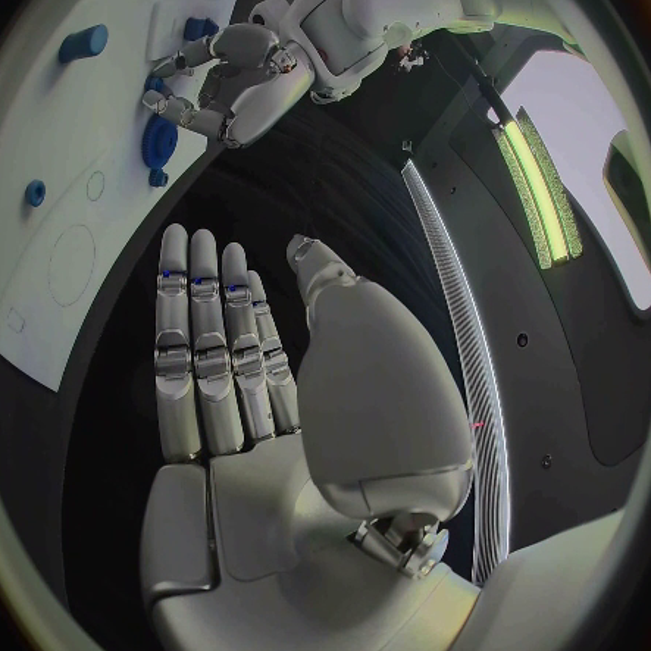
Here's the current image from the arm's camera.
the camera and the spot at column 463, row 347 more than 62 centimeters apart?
yes
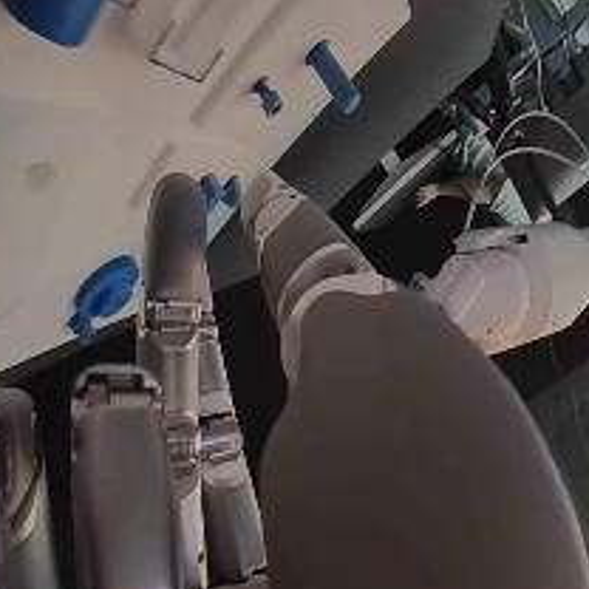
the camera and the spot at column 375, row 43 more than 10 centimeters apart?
yes
